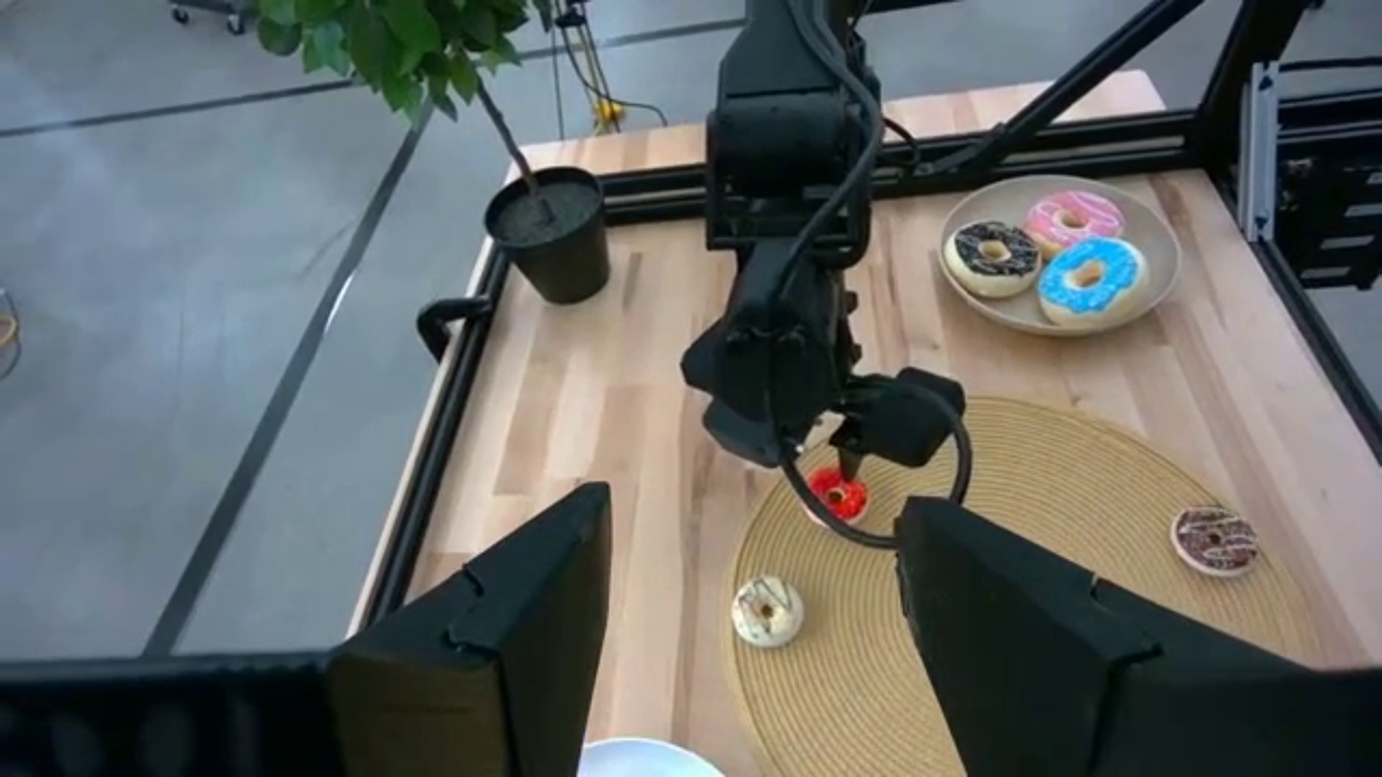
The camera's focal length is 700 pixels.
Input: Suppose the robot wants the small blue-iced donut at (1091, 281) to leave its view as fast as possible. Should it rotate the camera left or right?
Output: left
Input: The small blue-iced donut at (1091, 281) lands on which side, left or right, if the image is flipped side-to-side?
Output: left
